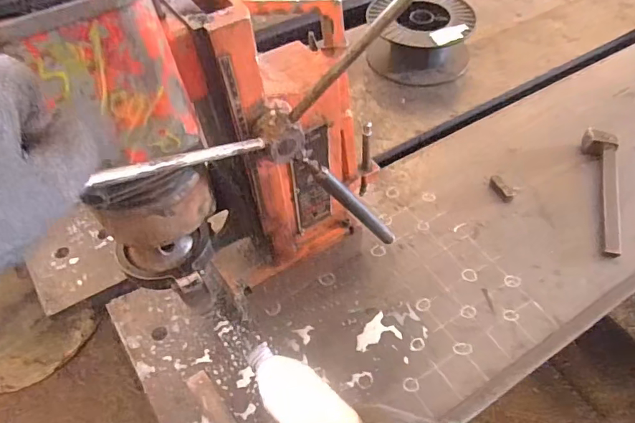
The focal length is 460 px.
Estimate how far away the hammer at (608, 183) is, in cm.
92.1
